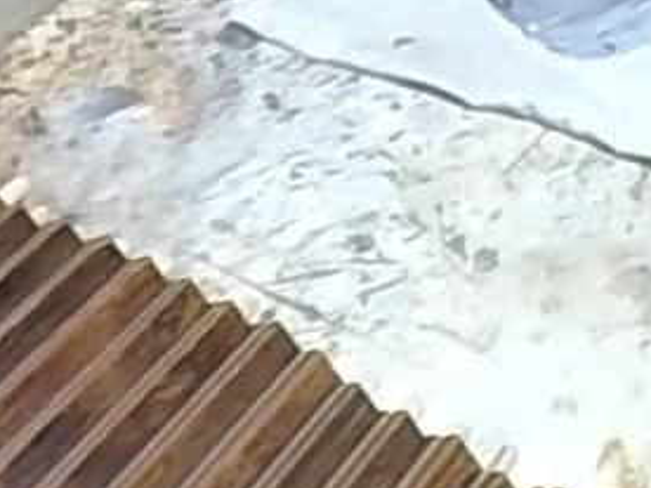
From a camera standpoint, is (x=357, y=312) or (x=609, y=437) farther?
(x=357, y=312)

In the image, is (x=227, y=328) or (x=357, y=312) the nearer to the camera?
(x=227, y=328)

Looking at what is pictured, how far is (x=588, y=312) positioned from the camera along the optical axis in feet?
1.74

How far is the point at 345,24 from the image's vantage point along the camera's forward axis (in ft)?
2.17

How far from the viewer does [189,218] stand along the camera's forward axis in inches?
23.10

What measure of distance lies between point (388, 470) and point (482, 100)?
249mm

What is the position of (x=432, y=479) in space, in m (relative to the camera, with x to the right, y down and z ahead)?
(0.035, 0.076, 0.420)

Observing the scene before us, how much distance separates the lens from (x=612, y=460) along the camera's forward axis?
18.95 inches

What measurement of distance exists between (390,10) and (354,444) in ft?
0.96

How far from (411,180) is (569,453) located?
0.16 metres

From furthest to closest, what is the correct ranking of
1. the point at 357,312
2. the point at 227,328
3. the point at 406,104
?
the point at 406,104 → the point at 357,312 → the point at 227,328

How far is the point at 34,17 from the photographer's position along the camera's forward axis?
698 mm

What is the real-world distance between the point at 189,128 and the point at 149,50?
61 mm

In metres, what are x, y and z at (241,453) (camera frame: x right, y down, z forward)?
(-0.027, 0.069, 0.432)

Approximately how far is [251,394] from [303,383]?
0.059ft

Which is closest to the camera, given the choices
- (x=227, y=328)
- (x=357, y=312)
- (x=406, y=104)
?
(x=227, y=328)

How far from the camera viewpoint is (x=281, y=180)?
597mm

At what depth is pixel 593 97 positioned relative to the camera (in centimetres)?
60.2

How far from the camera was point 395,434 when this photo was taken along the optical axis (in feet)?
1.42

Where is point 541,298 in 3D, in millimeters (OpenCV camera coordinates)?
(89, 22, 538)

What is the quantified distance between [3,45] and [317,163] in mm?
191

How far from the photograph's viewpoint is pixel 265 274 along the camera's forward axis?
1.841 ft

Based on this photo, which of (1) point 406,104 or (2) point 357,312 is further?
(1) point 406,104
